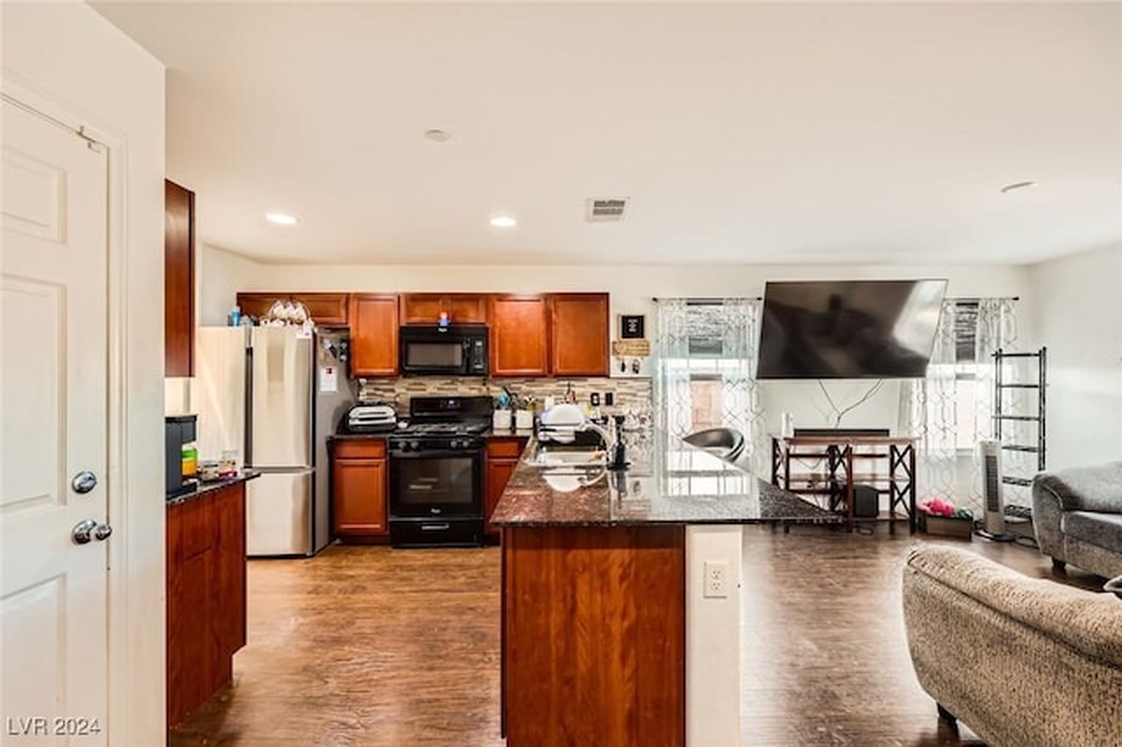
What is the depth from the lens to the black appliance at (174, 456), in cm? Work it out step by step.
Edge pixels: (180, 415), (180, 495)
Physical size across the view: about 30.6 cm
Apparent size = 495 - 415 = 80 px
Focal length: about 550 px
Depth = focal length * physical size / apparent size = 550 * 30.6 / 80 = 210.4 cm
